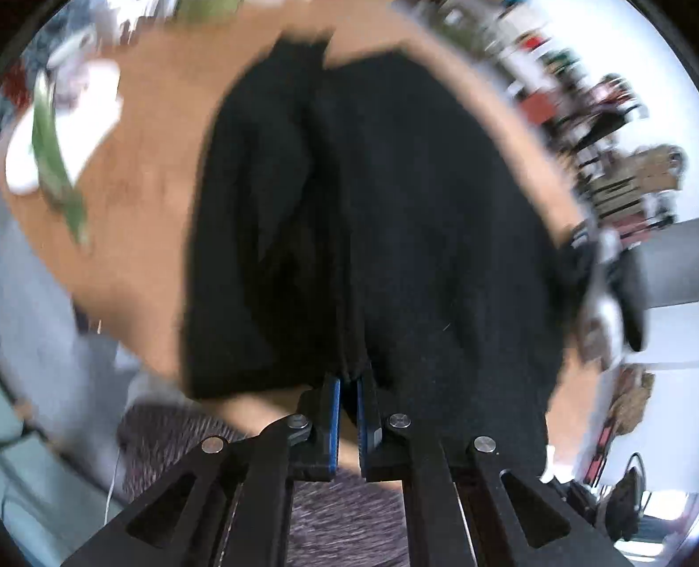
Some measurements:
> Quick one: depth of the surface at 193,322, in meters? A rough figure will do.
0.17
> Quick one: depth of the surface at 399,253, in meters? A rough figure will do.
0.22
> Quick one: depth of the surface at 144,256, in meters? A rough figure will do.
0.20
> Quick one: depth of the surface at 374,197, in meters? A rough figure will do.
0.23
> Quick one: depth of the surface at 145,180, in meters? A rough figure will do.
0.21
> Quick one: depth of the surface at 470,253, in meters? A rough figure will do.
0.25
